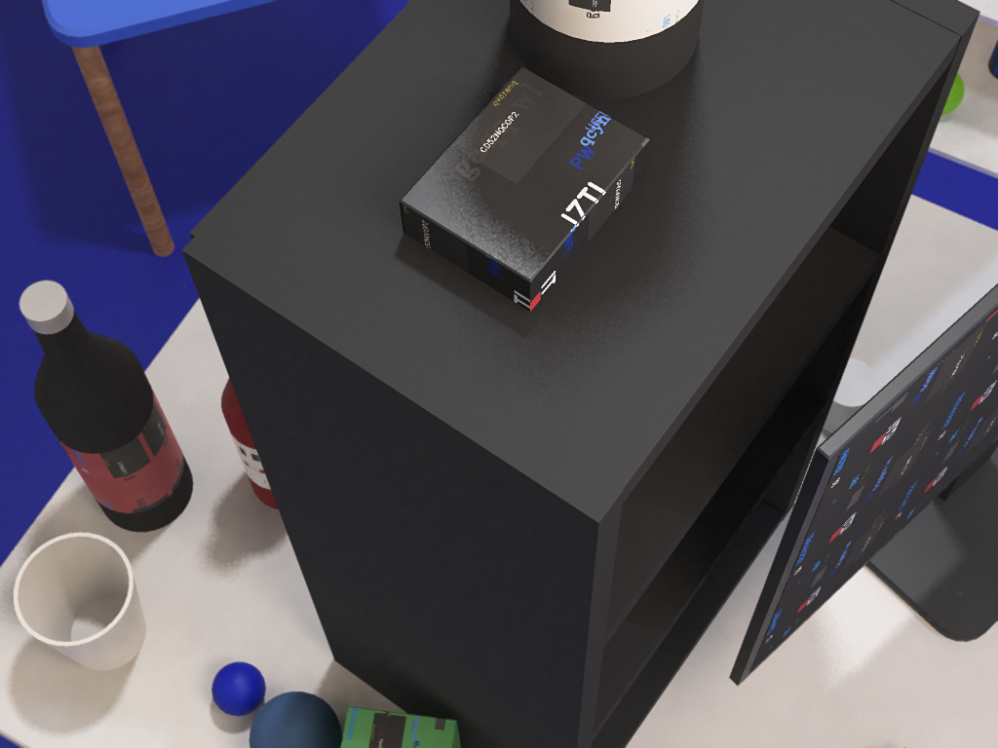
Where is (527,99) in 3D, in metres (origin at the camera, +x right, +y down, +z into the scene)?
(0.012, -0.118, 0.683)

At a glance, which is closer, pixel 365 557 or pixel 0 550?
pixel 365 557

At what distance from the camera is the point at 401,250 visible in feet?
2.226

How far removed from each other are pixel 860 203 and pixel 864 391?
399 millimetres

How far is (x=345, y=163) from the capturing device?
700 mm

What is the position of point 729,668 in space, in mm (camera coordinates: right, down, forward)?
(174, 223, 1195)

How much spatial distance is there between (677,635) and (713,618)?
1.49 inches

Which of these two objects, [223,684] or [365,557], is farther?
[223,684]

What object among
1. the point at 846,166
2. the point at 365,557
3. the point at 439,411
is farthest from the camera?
the point at 365,557

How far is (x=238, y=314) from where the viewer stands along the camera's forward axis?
27.54 inches

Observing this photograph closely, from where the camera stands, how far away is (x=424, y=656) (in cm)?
99.8

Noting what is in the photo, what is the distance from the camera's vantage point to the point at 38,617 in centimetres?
115.4

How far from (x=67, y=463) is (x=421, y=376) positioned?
55.67 inches

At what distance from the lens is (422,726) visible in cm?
105.5

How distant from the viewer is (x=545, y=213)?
2.151 feet

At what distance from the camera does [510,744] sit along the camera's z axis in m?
1.040

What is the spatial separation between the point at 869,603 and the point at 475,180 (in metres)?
0.678

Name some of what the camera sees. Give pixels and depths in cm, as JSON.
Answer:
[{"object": "box", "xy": [524, 187], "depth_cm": 66.2}, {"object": "bottle", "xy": [105, 416], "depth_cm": 108.7}]
